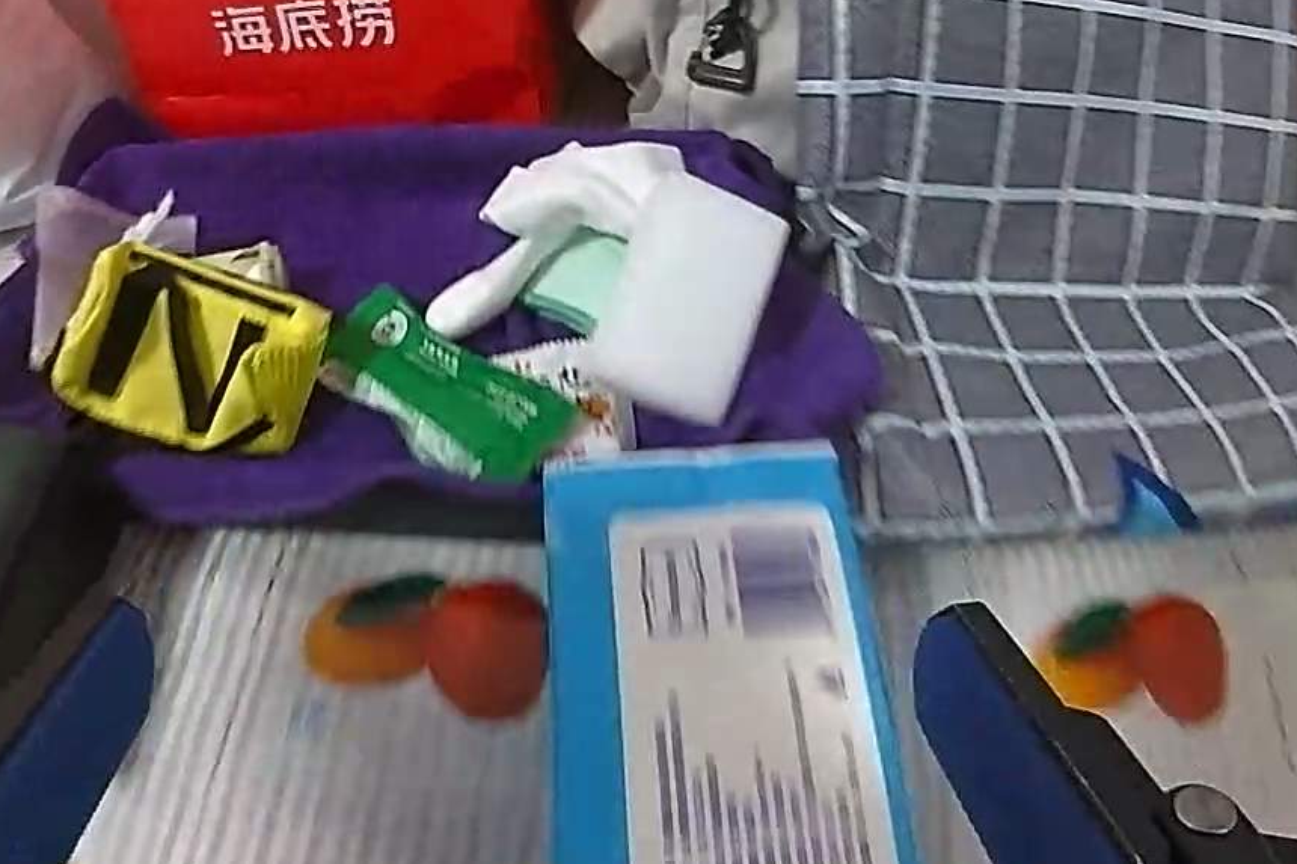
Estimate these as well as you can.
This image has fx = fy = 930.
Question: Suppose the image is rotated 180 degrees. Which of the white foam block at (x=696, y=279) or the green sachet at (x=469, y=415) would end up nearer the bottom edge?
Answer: The white foam block

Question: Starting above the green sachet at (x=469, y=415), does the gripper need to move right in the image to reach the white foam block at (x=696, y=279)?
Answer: Yes

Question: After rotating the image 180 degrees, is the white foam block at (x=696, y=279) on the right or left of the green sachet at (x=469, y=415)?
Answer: Left

